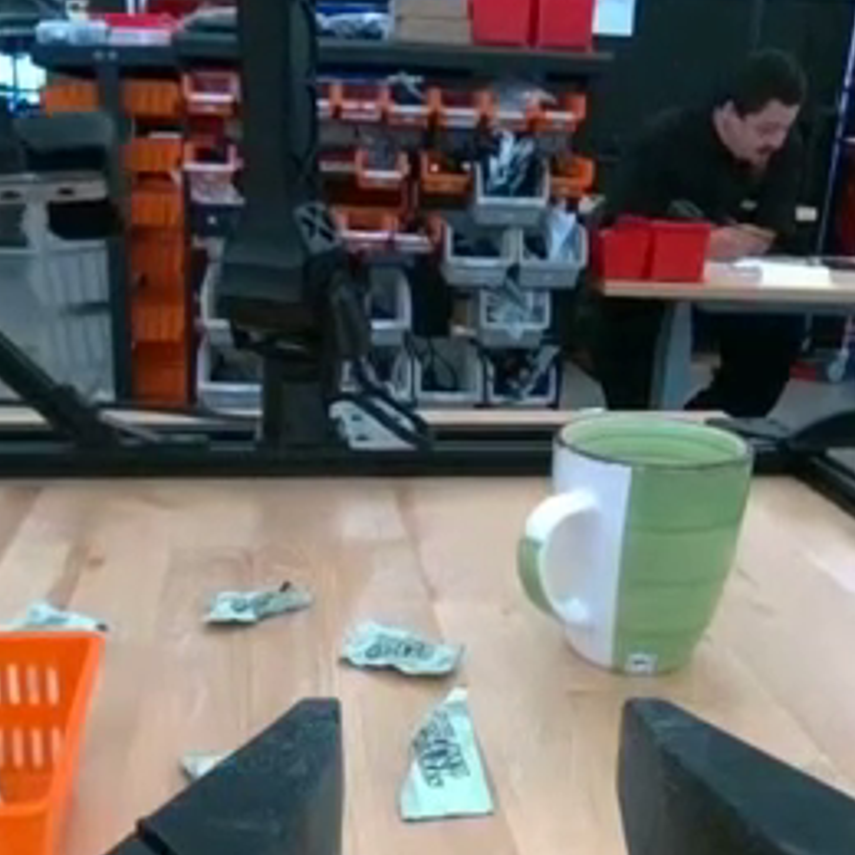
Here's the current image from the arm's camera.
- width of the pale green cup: 9.2 cm
